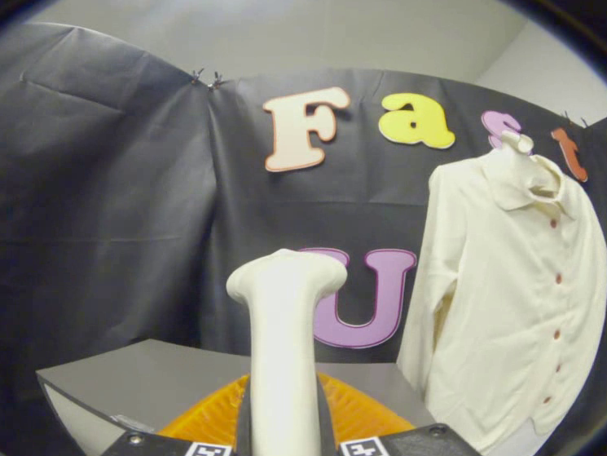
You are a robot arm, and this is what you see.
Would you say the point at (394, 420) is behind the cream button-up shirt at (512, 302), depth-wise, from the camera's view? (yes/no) no
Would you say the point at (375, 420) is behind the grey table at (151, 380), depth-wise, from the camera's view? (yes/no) no
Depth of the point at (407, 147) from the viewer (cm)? ~68.2 cm
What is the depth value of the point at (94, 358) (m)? ~0.302 m
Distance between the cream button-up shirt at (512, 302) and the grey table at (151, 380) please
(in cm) ~52.6 cm
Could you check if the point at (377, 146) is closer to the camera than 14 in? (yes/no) no
